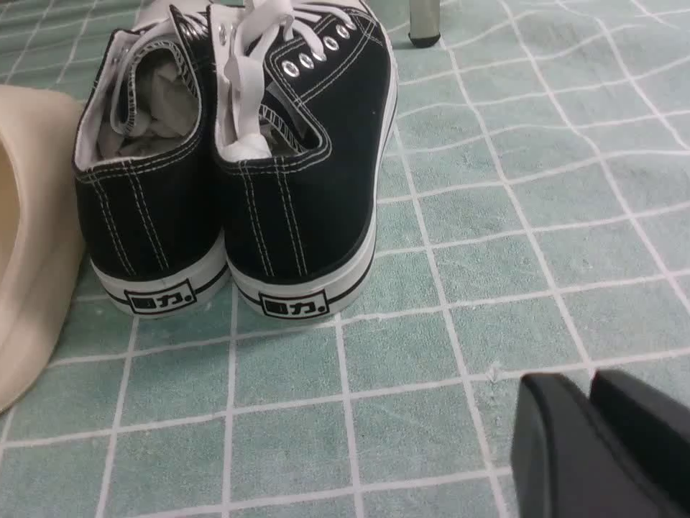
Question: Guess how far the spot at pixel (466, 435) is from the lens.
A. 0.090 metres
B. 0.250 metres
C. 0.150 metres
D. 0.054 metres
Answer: B

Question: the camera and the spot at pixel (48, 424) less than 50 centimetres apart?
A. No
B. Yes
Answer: B

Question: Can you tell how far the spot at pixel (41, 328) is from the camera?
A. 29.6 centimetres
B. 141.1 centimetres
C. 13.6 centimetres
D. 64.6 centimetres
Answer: A

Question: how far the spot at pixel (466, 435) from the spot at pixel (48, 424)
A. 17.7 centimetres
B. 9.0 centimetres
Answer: A

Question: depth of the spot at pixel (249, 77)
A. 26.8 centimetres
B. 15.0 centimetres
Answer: A

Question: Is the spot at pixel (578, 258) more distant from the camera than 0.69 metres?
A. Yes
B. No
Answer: B

